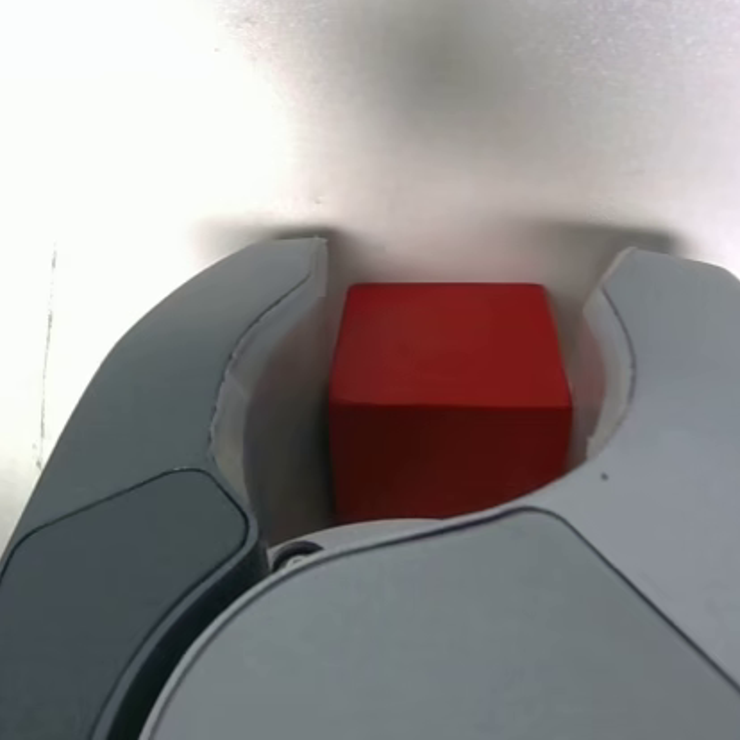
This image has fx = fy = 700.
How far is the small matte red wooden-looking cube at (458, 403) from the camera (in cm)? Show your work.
Physical size ≈ 3.8 cm
Endpoints: (329, 403), (569, 403)
Apparent size = 569 - 329 = 240 px
Distance = focal length · physical size / apparent size = 700 · 3.8 / 240 = 11.1 cm
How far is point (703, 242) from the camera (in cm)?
13.3
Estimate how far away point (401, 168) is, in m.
0.13
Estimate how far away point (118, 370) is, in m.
0.09
